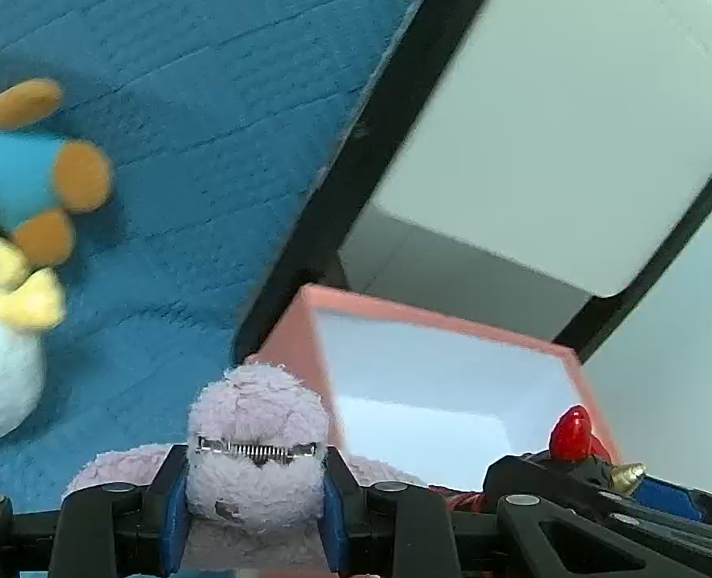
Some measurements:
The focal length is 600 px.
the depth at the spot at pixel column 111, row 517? Roughly 8.3 cm
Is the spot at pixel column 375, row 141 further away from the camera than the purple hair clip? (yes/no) Purple hair clip not visible
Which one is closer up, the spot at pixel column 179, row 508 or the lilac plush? The spot at pixel column 179, row 508
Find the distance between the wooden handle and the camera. Can't see any wooden handle
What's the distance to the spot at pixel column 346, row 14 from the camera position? Roughly 35.4 cm
